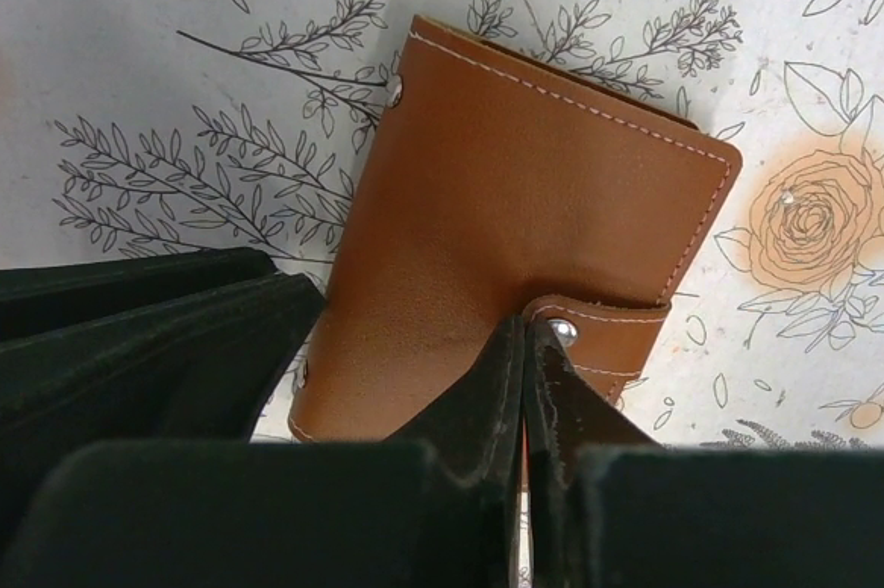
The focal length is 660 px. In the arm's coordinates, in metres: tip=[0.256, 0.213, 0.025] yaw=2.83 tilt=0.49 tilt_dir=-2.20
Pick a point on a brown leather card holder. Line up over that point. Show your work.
Brown leather card holder: pixel (543, 190)
Spot straight below the gripper: (512, 290)
Offset right in the image ≈ 0.005 m
Offset up in the image ≈ 0.032 m
Image right, in the arm's axes = (cos(yaw), sin(yaw)) = (cos(2.83), sin(2.83)) = (-0.952, 0.307)
Image up, in the arm's axes = (-sin(yaw), cos(yaw)) = (-0.307, -0.952)
Move = offset right × image right + offset up × image up = 0.005 × (-0.952, 0.307) + 0.032 × (-0.307, -0.952) = (-0.015, -0.029) m
Target = tip + move = (0.256, 0.213) + (-0.015, -0.029) = (0.241, 0.184) m
Length of the move = √((-0.015)² + (-0.029)²) = 0.033 m
Lined up before the move (within 0.02 m)? 0.033 ≥ 0.02, so no
